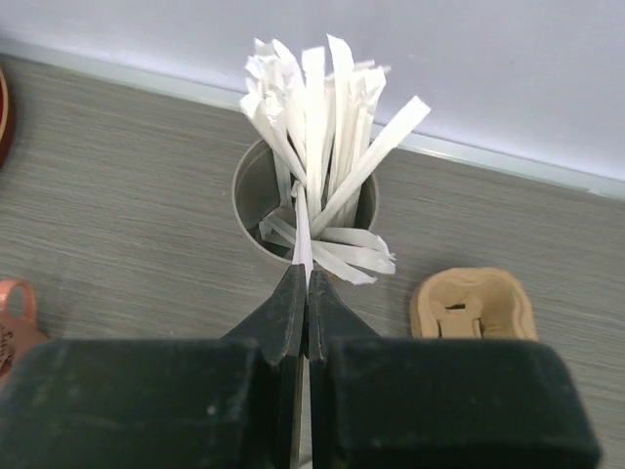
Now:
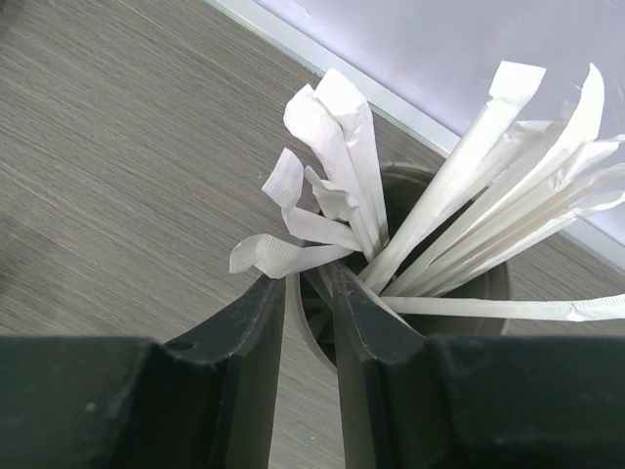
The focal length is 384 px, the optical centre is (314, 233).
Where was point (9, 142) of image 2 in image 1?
[43, 225]
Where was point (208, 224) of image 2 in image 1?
[196, 237]
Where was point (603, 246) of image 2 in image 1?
[503, 163]
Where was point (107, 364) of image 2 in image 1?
on the gripper
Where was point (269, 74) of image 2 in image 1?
[210, 124]
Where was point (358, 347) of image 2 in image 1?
on the gripper
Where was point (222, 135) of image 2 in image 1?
[189, 174]
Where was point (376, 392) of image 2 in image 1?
on the gripper
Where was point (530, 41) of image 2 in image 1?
[364, 38]
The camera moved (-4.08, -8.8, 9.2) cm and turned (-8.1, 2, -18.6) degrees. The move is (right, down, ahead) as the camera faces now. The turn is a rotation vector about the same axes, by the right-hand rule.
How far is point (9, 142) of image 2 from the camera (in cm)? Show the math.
Same point in image 1: (43, 225)
Lens distortion: small
With the camera's turn undone = (43, 225) rotated by (8.1, -2, 18.6) degrees = (41, 76)
Parallax in y = 76 - 142 = -66 px
Pixels from centre = 76 - 233 = -157 px
Depth = (focal length * move down - pixels from centre * move ahead) / parallax = (384 * (-8.8) - (-157) * 9.2) / (-66) = (-3379.2 - (-1444.4)) / (-66) = -1934.8 / (-66) = 29.3 cm
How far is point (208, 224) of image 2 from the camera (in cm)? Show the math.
Same point in image 1: (196, 237)
Lens distortion: small
With the camera's turn undone = (196, 237) rotated by (8.1, -2, 18.6) degrees = (193, 142)
Parallax in y = 142 - 224 = -82 px
Pixels from centre = 142 - 233 = -91 px
Depth = (focal length * move down - pixels from centre * move ahead) / parallax = (384 * (-8.8) - (-91) * 9.2) / (-82) = (-3379.2 - (-837.2)) / (-82) = -2542 / (-82) = 31.0 cm
